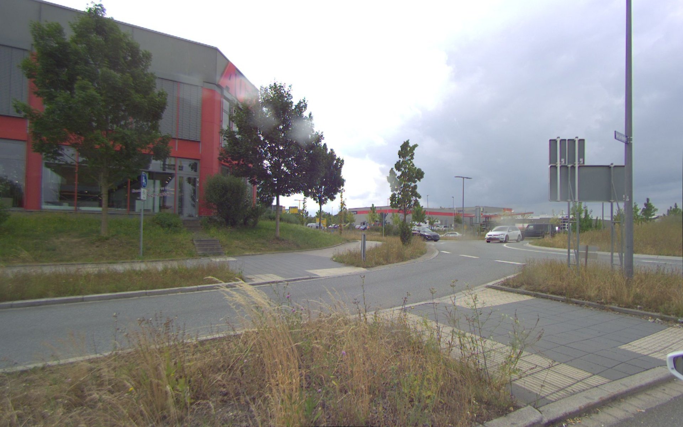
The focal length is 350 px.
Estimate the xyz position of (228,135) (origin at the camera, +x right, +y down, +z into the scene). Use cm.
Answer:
(-575, -384, 1745)

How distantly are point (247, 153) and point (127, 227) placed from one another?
6436 mm

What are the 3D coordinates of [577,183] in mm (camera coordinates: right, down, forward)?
(5941, -793, 8899)

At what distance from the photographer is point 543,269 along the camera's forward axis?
831cm

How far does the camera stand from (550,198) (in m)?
8.93

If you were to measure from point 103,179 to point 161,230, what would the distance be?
3300 mm

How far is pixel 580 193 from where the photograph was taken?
29.2 ft

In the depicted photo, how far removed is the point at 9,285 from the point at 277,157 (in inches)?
531

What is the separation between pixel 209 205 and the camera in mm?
20433

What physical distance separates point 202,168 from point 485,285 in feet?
64.0

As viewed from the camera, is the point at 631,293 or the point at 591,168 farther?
the point at 591,168

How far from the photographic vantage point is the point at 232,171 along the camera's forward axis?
1747 cm

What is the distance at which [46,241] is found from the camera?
42.7 ft

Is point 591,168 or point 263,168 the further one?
point 263,168

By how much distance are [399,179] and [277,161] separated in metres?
6.97

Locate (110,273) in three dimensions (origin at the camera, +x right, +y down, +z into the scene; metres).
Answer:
(-6.06, 1.43, 9.10)

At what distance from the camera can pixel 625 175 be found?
724 centimetres

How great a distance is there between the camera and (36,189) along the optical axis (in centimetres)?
1821

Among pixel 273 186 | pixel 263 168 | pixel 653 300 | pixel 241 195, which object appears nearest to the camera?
pixel 653 300

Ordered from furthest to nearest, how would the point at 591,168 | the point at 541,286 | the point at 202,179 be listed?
the point at 202,179, the point at 591,168, the point at 541,286

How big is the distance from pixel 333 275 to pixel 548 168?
6406 millimetres

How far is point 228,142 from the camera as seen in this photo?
1758 centimetres

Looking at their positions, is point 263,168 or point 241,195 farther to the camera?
point 241,195
